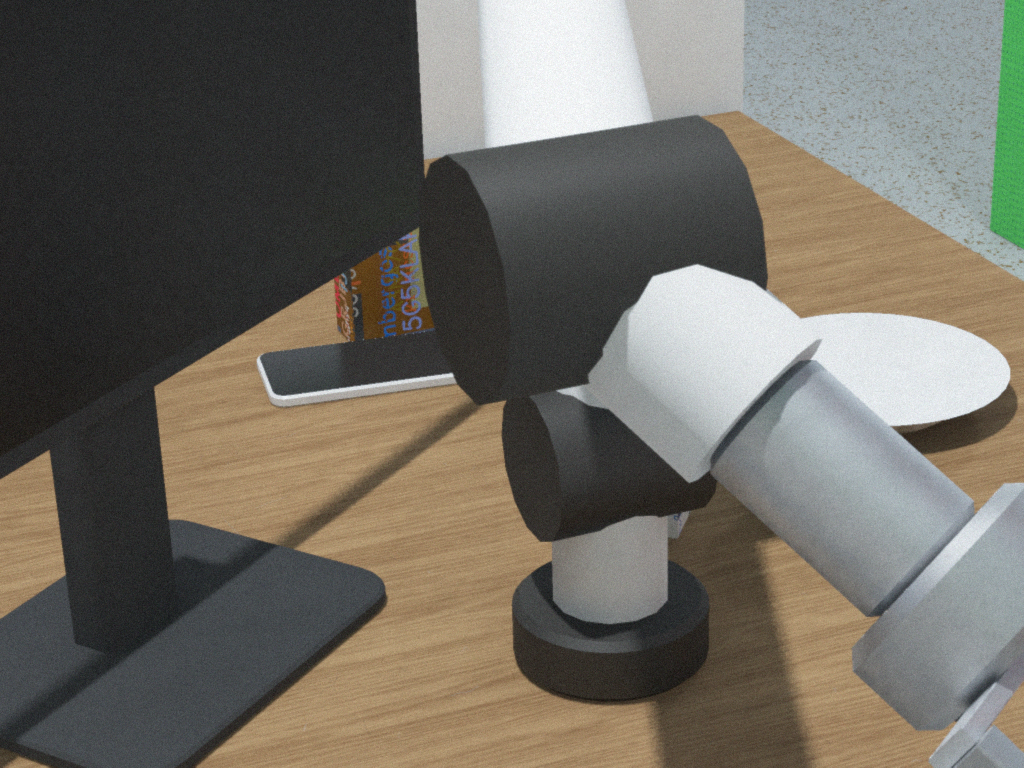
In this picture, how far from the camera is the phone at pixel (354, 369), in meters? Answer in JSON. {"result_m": 1.45}
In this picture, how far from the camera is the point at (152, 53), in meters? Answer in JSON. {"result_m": 1.05}
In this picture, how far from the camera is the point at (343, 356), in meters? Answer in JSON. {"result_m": 1.47}
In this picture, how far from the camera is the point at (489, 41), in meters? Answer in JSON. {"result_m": 0.81}
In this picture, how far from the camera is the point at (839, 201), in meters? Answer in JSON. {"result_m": 1.74}
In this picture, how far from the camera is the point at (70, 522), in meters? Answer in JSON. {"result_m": 1.11}
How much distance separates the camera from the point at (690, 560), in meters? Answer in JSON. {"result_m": 1.22}
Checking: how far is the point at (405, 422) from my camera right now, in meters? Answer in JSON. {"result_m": 1.40}
